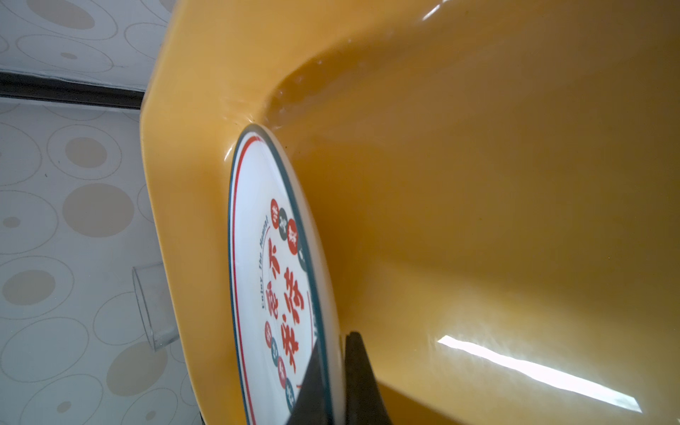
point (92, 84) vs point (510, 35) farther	Point (92, 84).
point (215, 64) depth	12.2 centimeters.
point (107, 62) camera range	41.2 centimeters.
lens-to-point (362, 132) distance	12.4 centimeters.
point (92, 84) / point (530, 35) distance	69.4 centimeters.
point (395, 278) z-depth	12.6 centimeters.
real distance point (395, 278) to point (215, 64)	13.9 centimeters.
